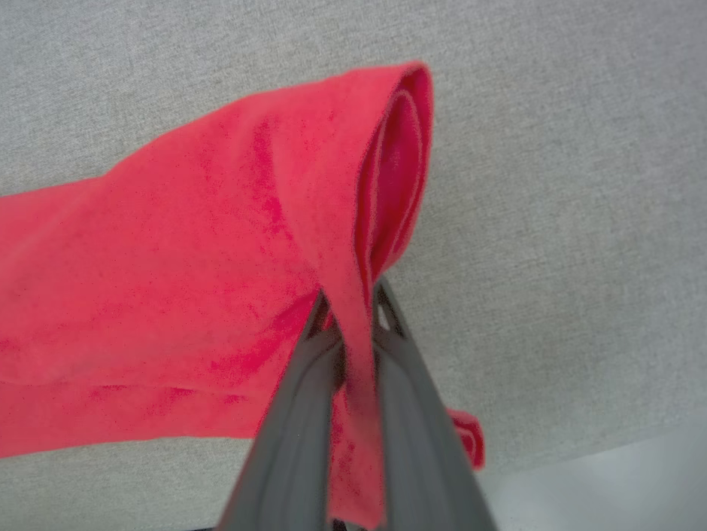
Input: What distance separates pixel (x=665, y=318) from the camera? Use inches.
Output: 6.8 in
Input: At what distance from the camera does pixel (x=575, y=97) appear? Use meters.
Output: 0.174 m
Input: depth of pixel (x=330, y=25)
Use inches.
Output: 7.2 in
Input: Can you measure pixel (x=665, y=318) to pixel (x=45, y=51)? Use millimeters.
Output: 357 mm
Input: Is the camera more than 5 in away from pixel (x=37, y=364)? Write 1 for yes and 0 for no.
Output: 1
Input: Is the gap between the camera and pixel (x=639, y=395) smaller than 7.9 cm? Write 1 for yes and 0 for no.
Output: 0
